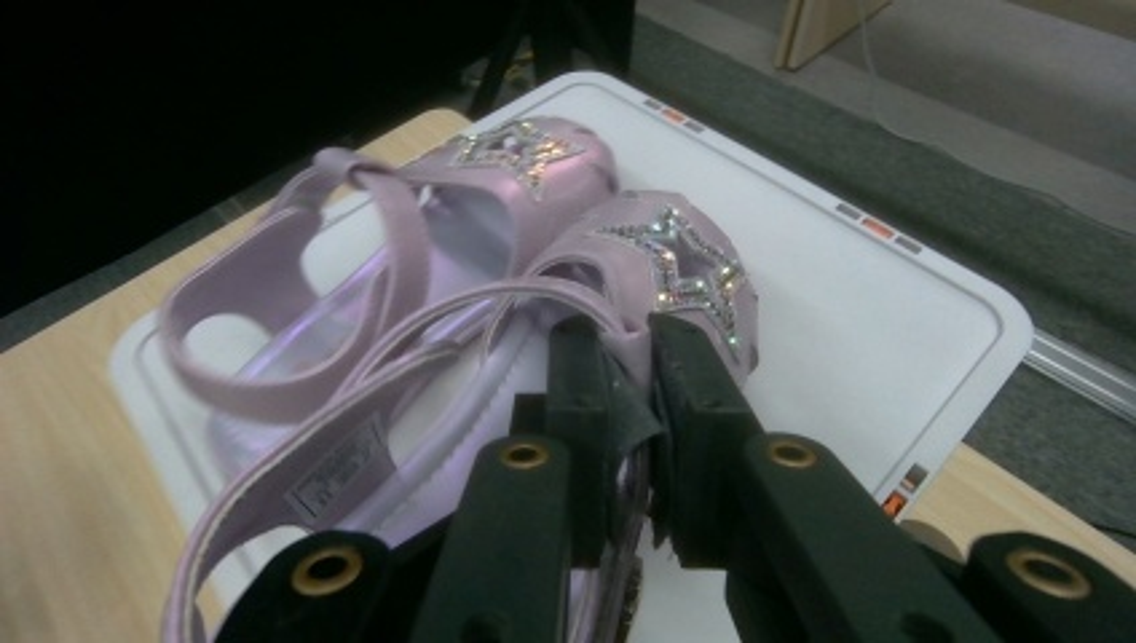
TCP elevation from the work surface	25.2 cm
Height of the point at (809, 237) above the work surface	15.6 cm
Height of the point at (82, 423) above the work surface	0.0 cm
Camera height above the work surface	34.9 cm
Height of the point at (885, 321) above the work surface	15.7 cm
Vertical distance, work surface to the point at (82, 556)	0.0 cm
